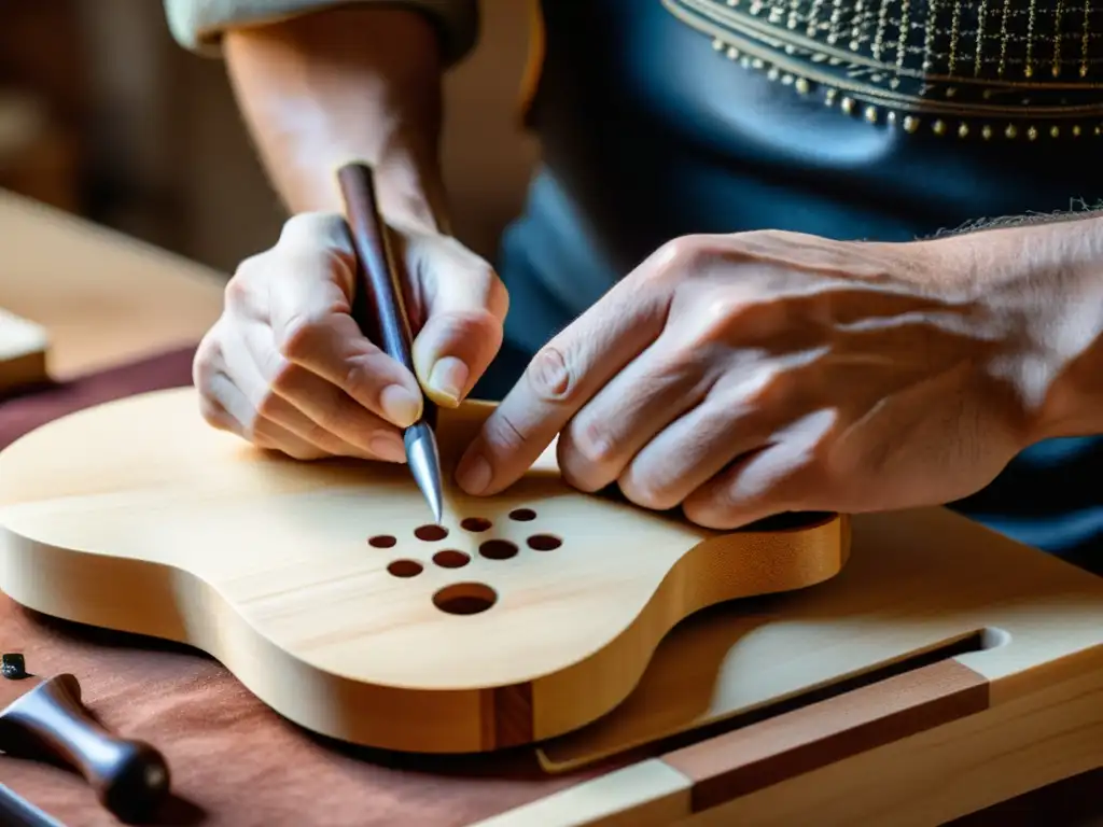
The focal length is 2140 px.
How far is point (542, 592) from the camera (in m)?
0.685
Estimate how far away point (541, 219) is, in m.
1.041
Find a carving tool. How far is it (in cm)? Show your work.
Pixel: (387, 316)
Endpoints: (351, 164), (441, 520)
Size in the image = sqrt((441 - 351)**2 + (520 - 164)**2) = 367 px
True size ~ 13.5 cm
Depth = focal length * true size / size in the image = 2140 * 13.5 / 367 = 78.7 cm
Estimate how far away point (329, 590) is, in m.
0.683
